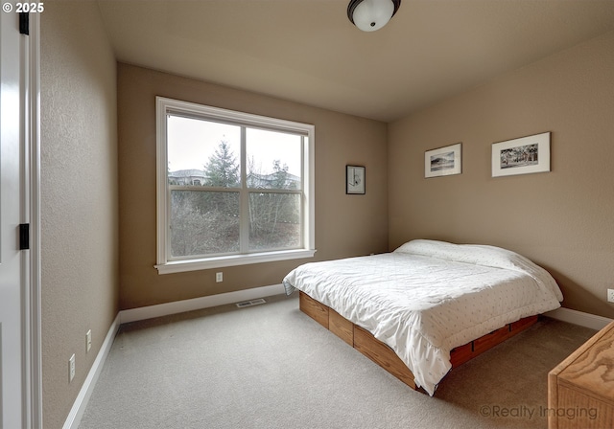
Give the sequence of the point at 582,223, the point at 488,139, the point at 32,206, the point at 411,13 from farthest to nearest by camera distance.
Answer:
1. the point at 488,139
2. the point at 582,223
3. the point at 411,13
4. the point at 32,206

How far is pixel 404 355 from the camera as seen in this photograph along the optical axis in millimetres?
1629

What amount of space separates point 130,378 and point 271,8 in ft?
9.49

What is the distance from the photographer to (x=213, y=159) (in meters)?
3.19

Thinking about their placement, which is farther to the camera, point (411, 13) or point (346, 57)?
point (346, 57)

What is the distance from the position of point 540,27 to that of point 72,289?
3.97 m

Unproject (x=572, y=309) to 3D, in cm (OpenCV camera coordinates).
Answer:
(265, 95, 257)

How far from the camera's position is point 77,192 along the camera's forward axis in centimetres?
153

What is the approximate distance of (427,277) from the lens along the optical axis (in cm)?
238

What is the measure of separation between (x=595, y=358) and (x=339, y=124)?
3.79 metres

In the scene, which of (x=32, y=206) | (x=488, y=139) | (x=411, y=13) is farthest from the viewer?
(x=488, y=139)

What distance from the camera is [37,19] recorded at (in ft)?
3.49

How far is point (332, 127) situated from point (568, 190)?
284cm

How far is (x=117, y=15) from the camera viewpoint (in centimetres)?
205

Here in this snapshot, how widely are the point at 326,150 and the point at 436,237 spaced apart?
2.07 metres

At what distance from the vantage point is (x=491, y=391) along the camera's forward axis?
1.64 metres

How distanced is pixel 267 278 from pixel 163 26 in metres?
2.84

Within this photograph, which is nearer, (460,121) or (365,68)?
(365,68)

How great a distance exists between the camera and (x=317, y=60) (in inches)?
105

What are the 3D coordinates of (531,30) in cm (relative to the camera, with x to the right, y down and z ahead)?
(197, -162, 226)

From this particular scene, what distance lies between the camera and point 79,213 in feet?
5.12

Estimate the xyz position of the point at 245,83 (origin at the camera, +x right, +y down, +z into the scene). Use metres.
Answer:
(-0.75, -1.59, 3.12)

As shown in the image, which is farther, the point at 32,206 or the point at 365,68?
the point at 365,68
